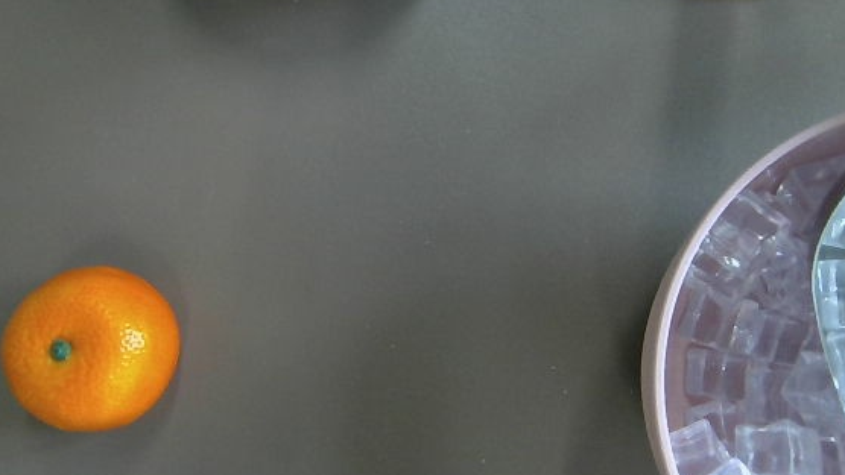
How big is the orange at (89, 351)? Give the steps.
Actual size ≈ 7.0 cm
Endpoints: (89, 267), (89, 430)
Size in pixels = 430 - 267 = 163 px
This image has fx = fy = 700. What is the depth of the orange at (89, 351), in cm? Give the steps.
Distance = focal length * actual size / size in pixels = 700 * 7.0 / 163 = 30.1 cm
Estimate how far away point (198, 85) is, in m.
0.358
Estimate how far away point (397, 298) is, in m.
0.338
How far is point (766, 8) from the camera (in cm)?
34.4
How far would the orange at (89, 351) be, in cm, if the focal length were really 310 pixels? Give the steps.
Distance = focal length * actual size / size in pixels = 310 * 7.0 / 163 = 13.3 cm
